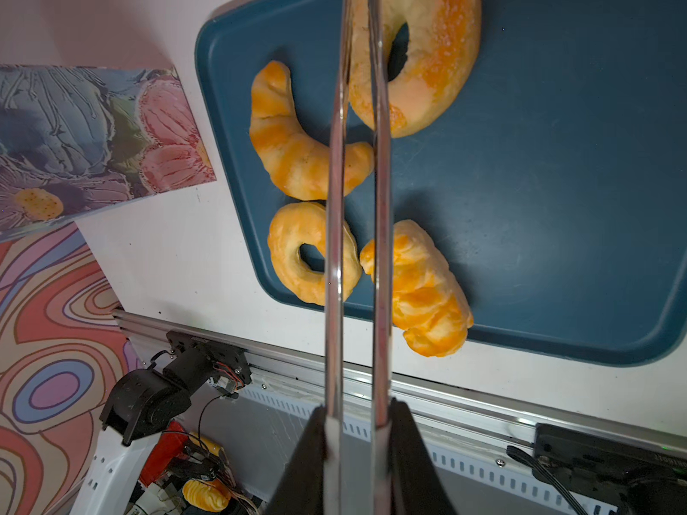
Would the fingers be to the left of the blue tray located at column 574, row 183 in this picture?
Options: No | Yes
Yes
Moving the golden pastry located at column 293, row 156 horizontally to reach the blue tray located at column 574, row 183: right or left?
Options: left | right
right
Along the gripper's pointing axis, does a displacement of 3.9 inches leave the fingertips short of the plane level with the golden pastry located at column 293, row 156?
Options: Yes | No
Yes
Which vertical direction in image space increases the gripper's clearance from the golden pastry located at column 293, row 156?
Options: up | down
down
